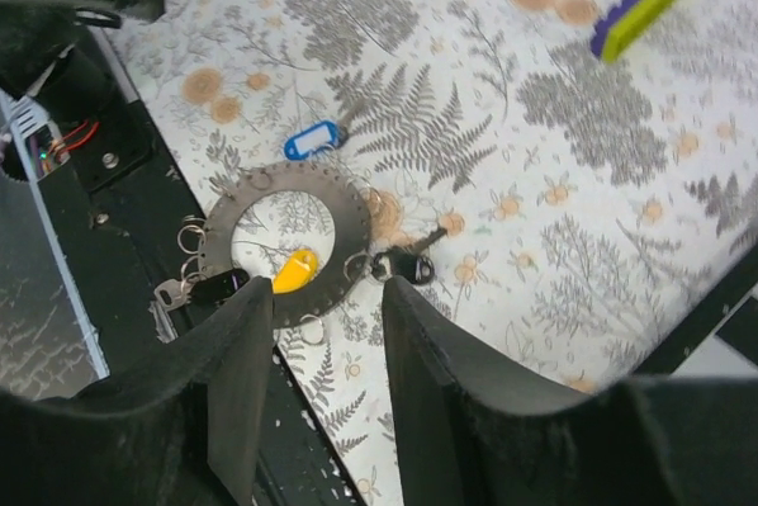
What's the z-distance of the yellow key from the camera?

approx. 0.413 metres

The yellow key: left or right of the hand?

left

